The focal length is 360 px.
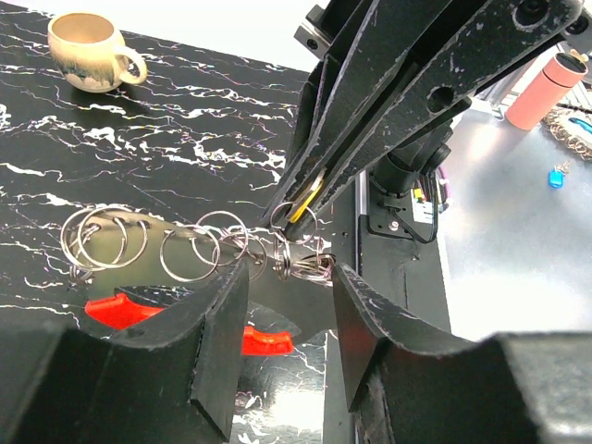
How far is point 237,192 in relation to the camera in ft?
1.68

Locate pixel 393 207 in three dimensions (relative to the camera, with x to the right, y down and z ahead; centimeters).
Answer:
(14.5, -2.7, 54.2)

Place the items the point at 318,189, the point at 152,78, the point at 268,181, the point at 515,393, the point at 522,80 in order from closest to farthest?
1. the point at 515,393
2. the point at 318,189
3. the point at 268,181
4. the point at 152,78
5. the point at 522,80

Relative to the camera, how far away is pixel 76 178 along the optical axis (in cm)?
47.3

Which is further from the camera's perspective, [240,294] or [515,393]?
[240,294]

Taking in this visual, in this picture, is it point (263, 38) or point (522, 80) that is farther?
point (522, 80)

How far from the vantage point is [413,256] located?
50.8cm

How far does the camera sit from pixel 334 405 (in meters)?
0.39

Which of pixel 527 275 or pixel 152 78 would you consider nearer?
pixel 527 275

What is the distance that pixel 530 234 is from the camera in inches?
22.82

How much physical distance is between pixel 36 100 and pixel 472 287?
2.263 ft

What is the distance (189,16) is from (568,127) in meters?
0.81

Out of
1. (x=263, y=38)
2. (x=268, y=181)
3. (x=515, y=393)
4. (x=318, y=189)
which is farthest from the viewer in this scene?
(x=263, y=38)

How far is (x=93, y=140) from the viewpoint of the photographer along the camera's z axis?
51.2cm

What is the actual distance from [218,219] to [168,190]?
0.08m

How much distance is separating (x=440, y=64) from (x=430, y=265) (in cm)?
43.1

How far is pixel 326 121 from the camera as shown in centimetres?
12.9

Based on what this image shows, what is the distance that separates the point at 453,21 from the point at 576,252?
62.0 cm

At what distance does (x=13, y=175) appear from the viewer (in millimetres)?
458

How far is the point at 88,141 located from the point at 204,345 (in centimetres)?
53.0

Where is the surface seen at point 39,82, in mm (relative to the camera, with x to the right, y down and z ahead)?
(-398, -220, 550)

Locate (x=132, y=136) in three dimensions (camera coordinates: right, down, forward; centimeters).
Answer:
(-24.3, -13.1, 52.9)

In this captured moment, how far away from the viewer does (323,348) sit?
0.42 m
